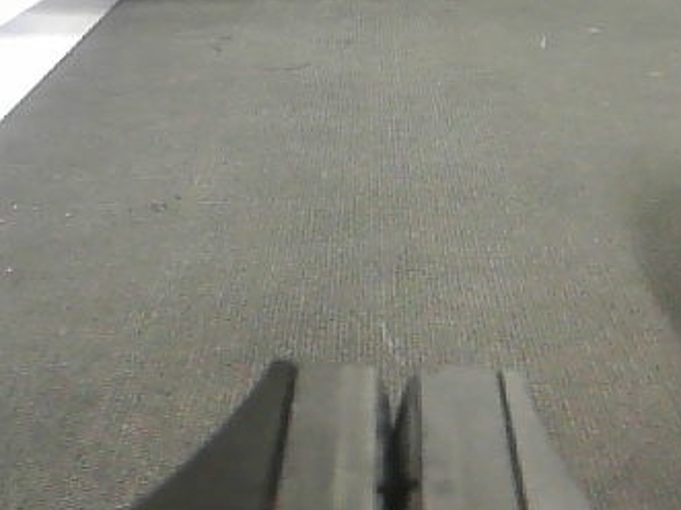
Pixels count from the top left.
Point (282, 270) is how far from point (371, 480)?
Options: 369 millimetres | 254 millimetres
369 millimetres
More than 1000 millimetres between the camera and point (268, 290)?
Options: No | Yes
No
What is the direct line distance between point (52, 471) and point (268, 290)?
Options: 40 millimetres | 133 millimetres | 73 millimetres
133 millimetres
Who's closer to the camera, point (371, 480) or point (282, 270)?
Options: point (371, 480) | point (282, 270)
point (371, 480)
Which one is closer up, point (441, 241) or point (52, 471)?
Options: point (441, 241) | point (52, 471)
point (52, 471)
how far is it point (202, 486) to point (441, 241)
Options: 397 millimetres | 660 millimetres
397 millimetres
